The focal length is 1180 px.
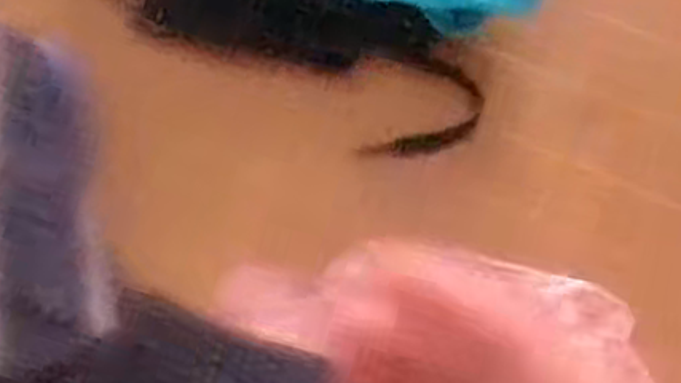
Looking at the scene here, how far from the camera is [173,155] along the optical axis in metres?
0.779

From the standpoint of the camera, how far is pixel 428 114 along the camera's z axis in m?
0.787

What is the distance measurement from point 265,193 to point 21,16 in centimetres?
21.0

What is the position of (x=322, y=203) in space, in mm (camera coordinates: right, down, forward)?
(-12, 7, 770)

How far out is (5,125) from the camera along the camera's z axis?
67.6 cm

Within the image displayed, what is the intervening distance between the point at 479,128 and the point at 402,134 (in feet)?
0.169

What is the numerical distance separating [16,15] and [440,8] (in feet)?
0.950

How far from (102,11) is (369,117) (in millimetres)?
195

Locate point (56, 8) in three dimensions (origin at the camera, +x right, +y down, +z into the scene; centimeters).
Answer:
(-19.4, -12.5, 79.4)

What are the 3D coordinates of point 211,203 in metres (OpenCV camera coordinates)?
(-0.084, 0.008, 0.768)

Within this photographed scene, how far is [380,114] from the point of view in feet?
2.580

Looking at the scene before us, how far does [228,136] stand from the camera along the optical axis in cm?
78.2

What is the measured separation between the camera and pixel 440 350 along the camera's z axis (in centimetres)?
28.6

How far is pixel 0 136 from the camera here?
2.219 feet

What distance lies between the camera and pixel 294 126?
0.788 metres

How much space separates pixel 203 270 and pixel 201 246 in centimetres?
1.6

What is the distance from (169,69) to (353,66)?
0.124 meters

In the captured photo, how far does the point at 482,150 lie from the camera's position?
0.787 metres
